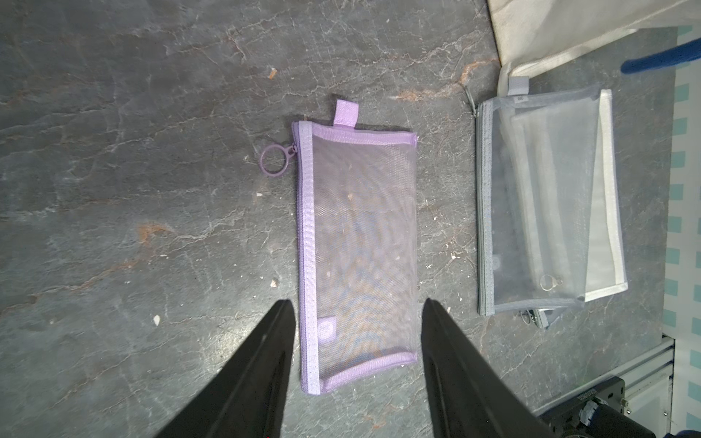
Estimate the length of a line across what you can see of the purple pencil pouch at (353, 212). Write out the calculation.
Physical size ≈ 23.9 cm
Endpoints: (340, 100), (372, 374)
Apparent size = √((372 − 340)² + (374 − 100)²) = 276 px
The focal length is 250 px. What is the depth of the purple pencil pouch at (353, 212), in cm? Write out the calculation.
Depth = focal length × physical size / apparent size = 250 × 23.9 / 276 = 21.6 cm
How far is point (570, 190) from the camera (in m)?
0.276
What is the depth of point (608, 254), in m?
0.281
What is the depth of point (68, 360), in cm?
15.6
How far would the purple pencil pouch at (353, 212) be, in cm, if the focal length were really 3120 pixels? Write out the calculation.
Depth = focal length × physical size / apparent size = 3120 × 23.9 / 276 = 270.2 cm
